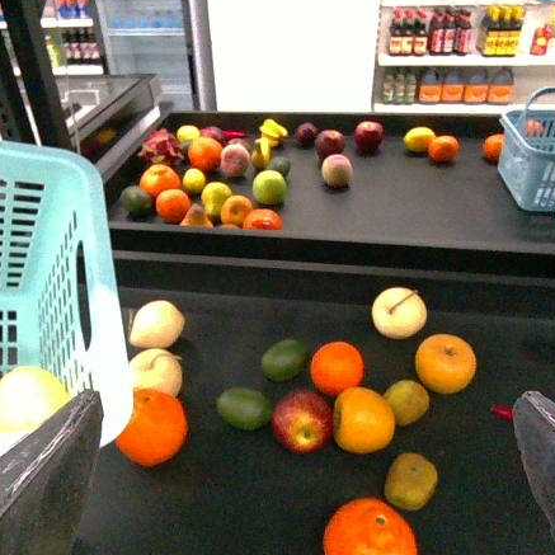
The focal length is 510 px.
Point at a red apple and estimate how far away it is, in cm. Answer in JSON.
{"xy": [304, 414], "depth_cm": 67.3}
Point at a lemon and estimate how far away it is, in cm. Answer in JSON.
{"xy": [410, 481], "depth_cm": 62.0}
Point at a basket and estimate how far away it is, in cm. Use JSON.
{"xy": [544, 173], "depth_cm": 122.3}
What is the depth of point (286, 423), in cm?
67.4
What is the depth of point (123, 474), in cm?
67.9
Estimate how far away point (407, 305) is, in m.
0.869
